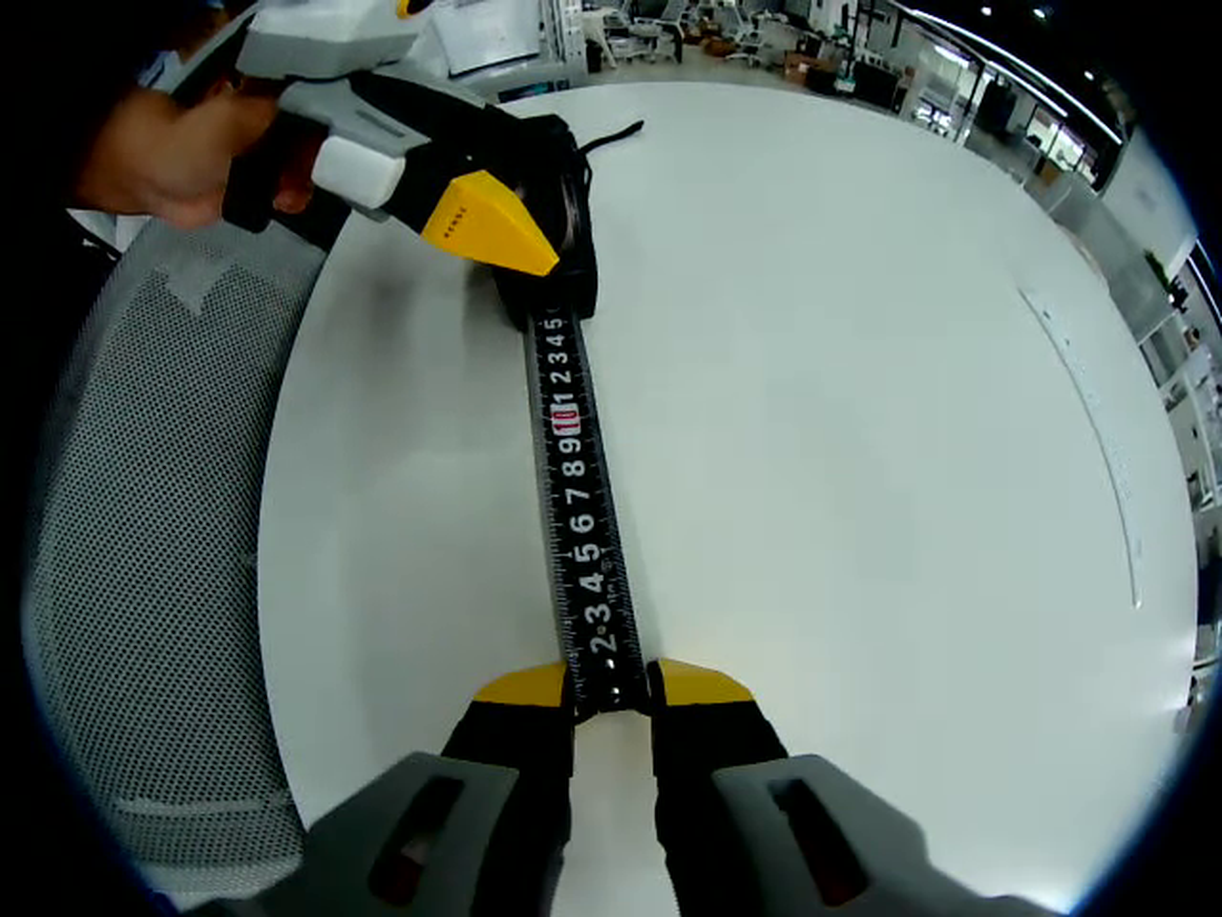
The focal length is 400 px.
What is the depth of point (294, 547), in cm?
14.6
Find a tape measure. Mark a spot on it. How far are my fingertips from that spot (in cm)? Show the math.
Where the fingertips would meet: pixel (629, 657), depth ~ 12.5 cm
Tape measure: pixel (596, 621), depth ~ 11.7 cm
Ahead = object depth - fingertip depth = 11.7 - 12.5 = -0.8 cm
Right of the fingertips ~ -1.0 cm
Down from the fingertips ~ -1.6 cm
Distance = sqrt(ahead**2 + right**2 + down**2) = sqrt((-0.8)**2 + (-1.0)**2 + (-1.6)**2) = 2.0 cm
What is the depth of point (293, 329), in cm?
21.6
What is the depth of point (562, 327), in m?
0.160
